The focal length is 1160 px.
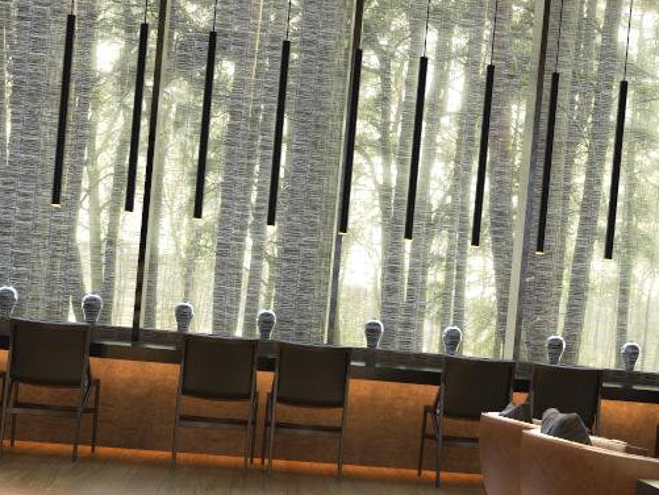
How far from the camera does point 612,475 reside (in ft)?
13.4

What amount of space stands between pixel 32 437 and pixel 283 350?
6.26 ft

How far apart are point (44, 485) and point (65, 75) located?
307 centimetres

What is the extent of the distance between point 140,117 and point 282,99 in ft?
3.14

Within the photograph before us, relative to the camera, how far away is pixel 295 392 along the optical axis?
23.6ft

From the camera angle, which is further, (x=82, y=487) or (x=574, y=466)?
(x=82, y=487)

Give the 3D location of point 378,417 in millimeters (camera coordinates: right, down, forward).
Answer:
(334, 1172, 7938)

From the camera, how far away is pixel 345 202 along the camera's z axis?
26.4ft

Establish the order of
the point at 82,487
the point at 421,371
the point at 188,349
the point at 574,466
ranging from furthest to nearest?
the point at 421,371 > the point at 188,349 > the point at 82,487 > the point at 574,466

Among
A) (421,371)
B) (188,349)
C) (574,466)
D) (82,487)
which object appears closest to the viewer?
(574,466)

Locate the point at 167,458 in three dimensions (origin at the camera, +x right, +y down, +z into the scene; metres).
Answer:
(-1.04, 1.36, 7.47)

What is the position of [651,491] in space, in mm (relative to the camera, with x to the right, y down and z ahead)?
(1044, 789, 3669)

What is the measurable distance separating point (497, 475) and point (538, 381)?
221 cm

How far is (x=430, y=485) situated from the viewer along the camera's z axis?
7.20 m

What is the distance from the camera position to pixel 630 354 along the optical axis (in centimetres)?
940

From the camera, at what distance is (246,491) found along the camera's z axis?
20.7ft

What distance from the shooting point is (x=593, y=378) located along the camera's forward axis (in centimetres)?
727

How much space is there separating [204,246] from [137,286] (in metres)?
13.0

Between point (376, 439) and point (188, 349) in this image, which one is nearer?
point (188, 349)

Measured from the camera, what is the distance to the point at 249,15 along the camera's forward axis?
9.33 meters

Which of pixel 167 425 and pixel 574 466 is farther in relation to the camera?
pixel 167 425

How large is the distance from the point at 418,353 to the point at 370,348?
393 mm

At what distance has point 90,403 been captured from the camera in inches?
308
